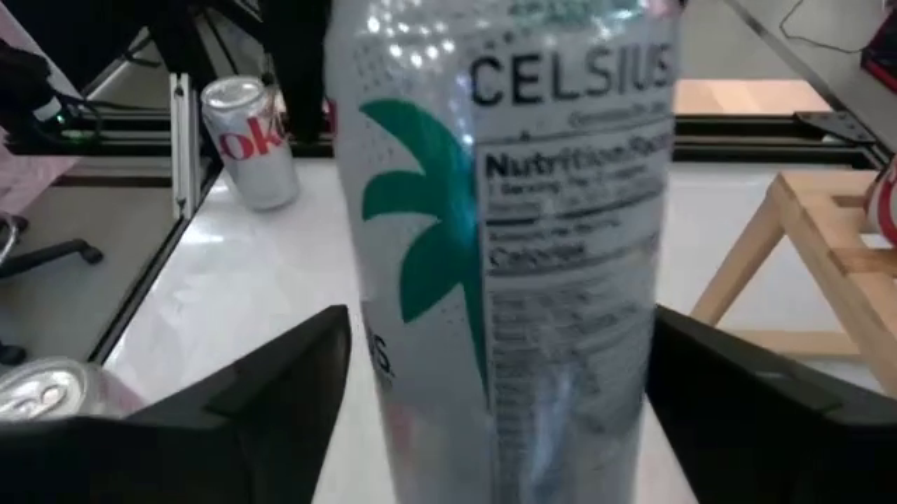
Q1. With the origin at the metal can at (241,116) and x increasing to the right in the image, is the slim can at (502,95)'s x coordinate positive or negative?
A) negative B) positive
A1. B)

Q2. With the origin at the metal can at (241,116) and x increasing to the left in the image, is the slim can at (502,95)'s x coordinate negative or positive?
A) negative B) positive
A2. A)

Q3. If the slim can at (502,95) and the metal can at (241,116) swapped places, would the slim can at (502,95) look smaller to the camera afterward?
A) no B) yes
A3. B)

